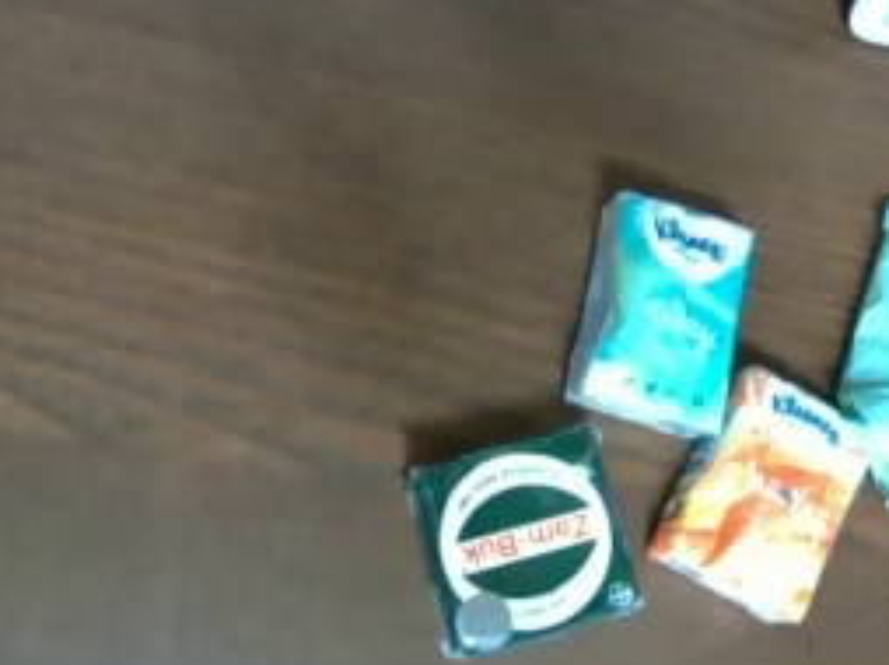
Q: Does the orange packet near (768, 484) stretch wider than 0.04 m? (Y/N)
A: Y
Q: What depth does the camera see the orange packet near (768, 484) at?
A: 376 mm
